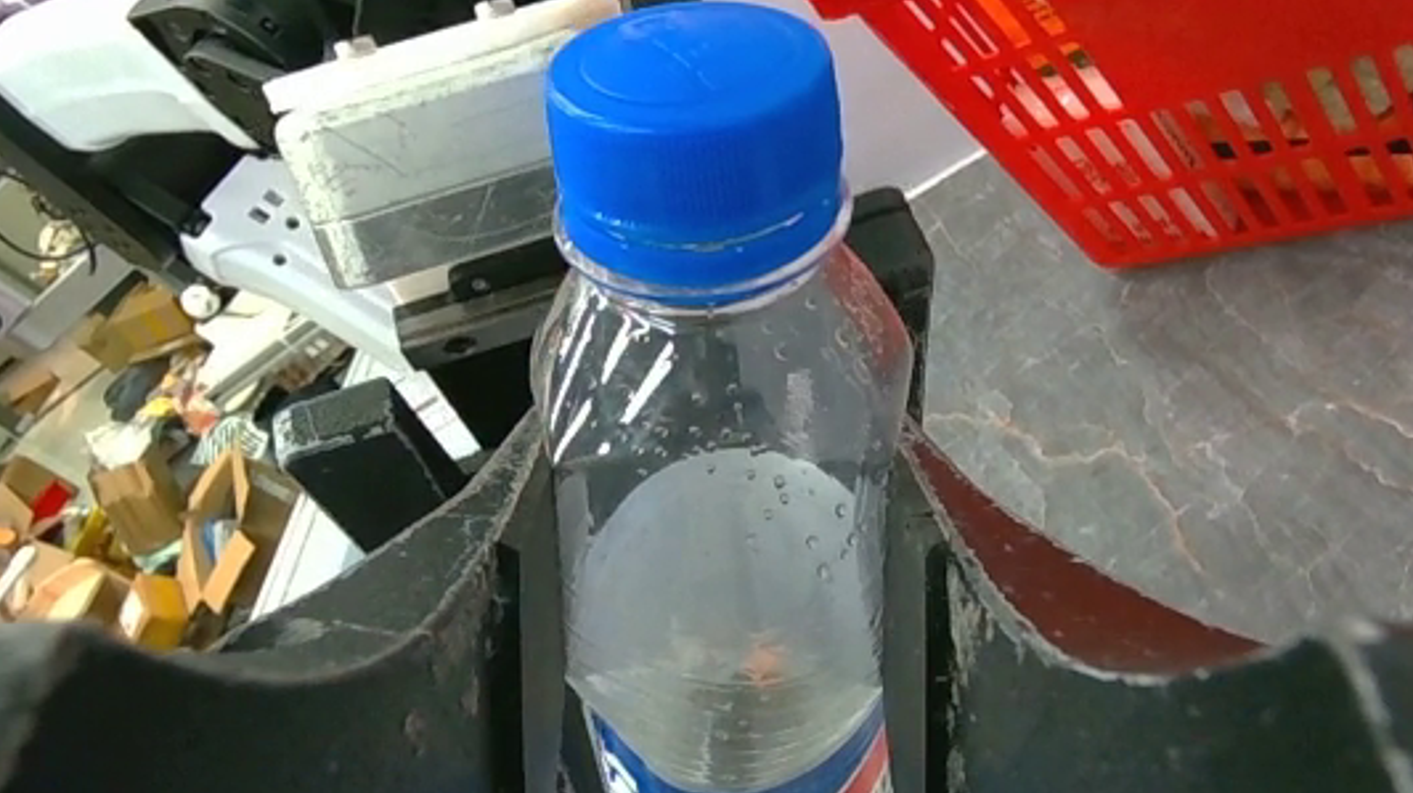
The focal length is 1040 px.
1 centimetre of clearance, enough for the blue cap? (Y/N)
N
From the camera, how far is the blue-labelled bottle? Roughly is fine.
11 centimetres
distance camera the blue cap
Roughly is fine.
10 centimetres
